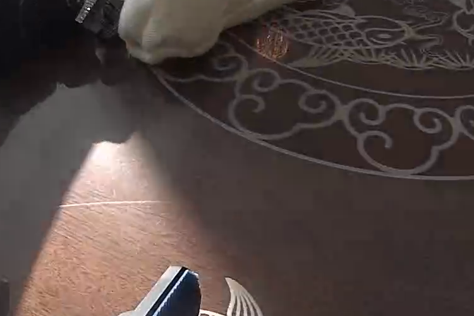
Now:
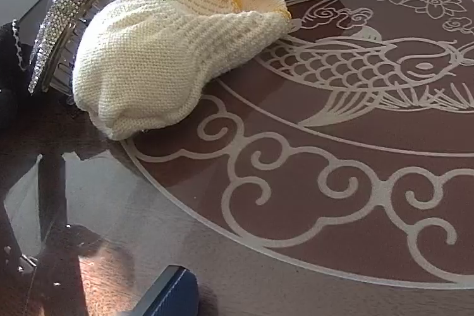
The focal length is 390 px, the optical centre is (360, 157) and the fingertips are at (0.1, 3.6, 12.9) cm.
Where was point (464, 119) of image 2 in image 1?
[407, 73]
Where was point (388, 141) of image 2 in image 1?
[351, 81]
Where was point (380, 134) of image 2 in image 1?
[345, 76]
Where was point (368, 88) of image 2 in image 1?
[340, 46]
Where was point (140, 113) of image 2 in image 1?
[174, 44]
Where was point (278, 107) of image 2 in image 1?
[273, 52]
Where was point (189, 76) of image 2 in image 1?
[214, 23]
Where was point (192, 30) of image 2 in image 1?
out of view
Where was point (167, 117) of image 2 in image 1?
[193, 50]
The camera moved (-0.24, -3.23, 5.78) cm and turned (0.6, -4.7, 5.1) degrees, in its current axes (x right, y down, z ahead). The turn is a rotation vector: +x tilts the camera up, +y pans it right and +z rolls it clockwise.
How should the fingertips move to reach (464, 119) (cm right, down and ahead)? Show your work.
Same point in image 1: (407, 73)
Lens distortion: small
Without the rotation = (407, 73) rotated by (-0.6, 4.7, -5.1) degrees = (432, 71)
Disparity in y = 71 − 119 = -48 px
Pixels from centre = 71 − 157 = -86 px
Depth = (focal length × move down − pixels from centre × move ahead) ÷ disparity = (390 × (-3.23) − (-86) × 5.78) ÷ (-48) = (-1259.7 − (-497.08)) ÷ (-48) = -762.62 ÷ (-48) = 15.9 cm
Right of the camera ≈ 4.4 cm
Down from the camera ≈ -1.6 cm
From the fingertips = (right, down, depth) − fingertips = (4.4, -1.6, 15.9) − (0.1, 3.6, 12.9) = (4.3, -5.2, 3.0) cm
Would the fingertips close on that exact spot? no
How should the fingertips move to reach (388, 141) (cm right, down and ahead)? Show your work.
Same point in image 1: (351, 81)
Lens distortion: small
Without the rotation = (351, 81) rotated by (-0.6, 4.7, -5.1) degrees = (376, 85)
Disparity in y = 85 − 141 = -56 px
Pixels from centre = 85 − 157 = -72 px
Depth = (focal length × move down − pixels from centre × move ahead) ÷ disparity = (390 × (-3.23) − (-72) × 5.78) ÷ (-56) = (-1259.7 − (-416.16)) ÷ (-56) = -843.54 ÷ (-56) = 15.1 cm
Right of the camera = (x − centre x) × depth ÷ focal length = (388 − 360) × 15.1 ÷ 390 = 1.1 cm
Down from the camera = (y − centre y) × depth ÷ focal length = (141 − 157) × 15.1 ÷ 390 = -0.6 cm
From the fingertips = (right, down, depth) − fingertips = (1.1, -0.6, 15.1) − (0.1, 3.6, 12.9) = (1.0, -4.2, 2.2) cm
Would the fingertips close on that exact spot? no
